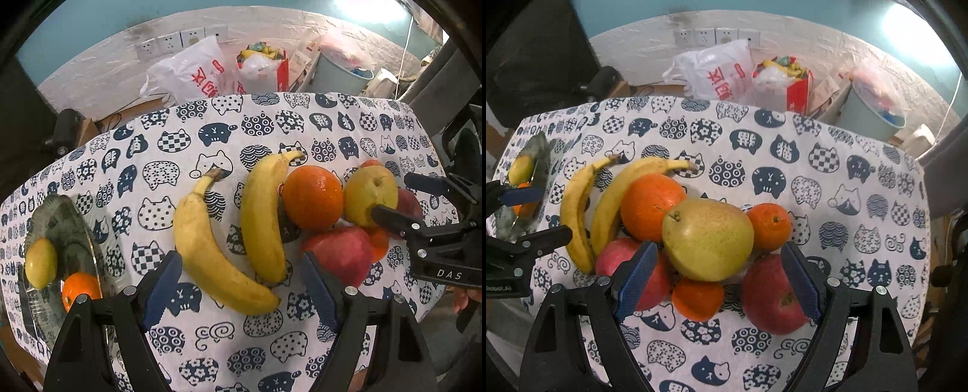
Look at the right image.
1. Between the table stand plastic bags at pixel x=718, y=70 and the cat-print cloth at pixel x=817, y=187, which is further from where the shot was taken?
Probably the table stand plastic bags.
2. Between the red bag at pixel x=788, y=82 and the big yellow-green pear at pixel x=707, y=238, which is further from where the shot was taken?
Probably the red bag.
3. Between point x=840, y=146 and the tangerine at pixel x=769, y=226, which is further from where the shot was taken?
Probably point x=840, y=146.
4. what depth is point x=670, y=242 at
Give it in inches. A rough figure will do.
5 in from the camera.
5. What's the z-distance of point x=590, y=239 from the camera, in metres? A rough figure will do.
Somewhere near 0.19 m.
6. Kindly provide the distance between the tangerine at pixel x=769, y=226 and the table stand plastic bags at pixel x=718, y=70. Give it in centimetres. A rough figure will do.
roughly 58 cm
